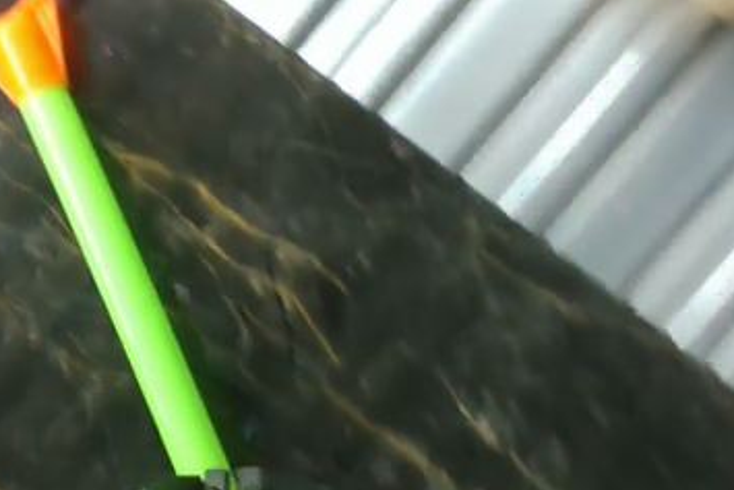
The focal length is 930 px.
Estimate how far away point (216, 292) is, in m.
0.372
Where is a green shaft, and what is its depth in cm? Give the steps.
Position in the image: (50, 116)
Endpoints: (103, 292), (148, 273)
Size in the image = sqrt((148 - 103)**2 + (292 - 273)**2) = 49 px
Real size ~ 1.9 cm
Distance = focal length * real size / size in the image = 930 * 1.9 / 49 = 36.1 cm
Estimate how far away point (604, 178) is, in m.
0.363
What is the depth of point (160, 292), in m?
0.373
